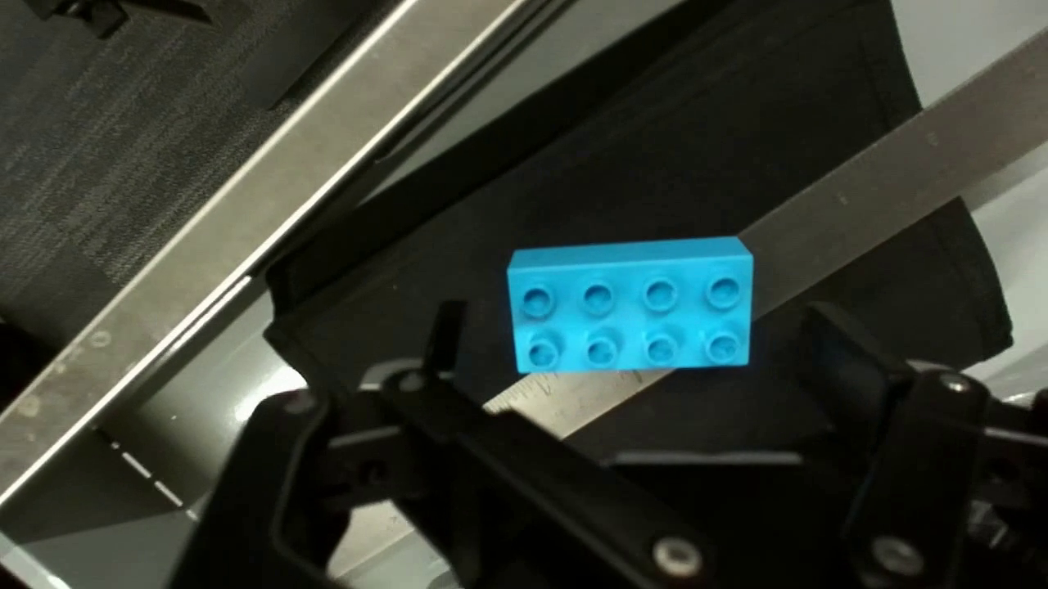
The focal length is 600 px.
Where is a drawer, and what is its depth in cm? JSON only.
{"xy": [246, 213], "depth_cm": 18.8}
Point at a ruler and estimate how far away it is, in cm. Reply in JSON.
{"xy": [900, 180], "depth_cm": 14.8}
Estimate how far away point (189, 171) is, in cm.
108.5
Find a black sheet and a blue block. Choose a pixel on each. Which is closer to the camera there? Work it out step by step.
Black sheet: pixel (656, 164), depth ≈ 19.6 cm
Blue block: pixel (631, 314), depth ≈ 15.4 cm
Compare the depths: 15.4 < 19.6
Closer to the camera: blue block
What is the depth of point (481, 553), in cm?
9.9
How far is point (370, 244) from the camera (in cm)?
21.1
